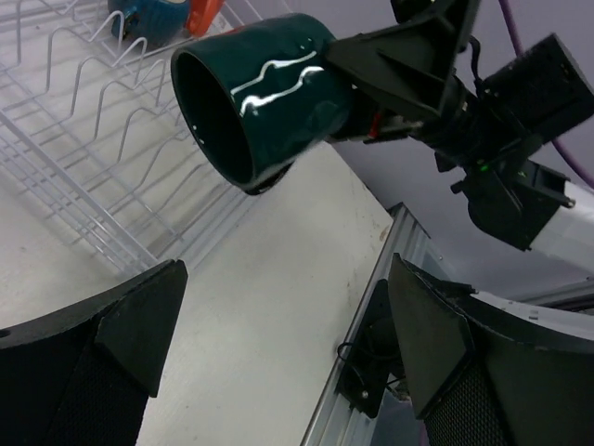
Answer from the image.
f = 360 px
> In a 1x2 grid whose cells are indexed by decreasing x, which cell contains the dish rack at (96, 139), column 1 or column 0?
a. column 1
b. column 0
a
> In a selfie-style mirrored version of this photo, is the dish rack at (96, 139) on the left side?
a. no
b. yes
a
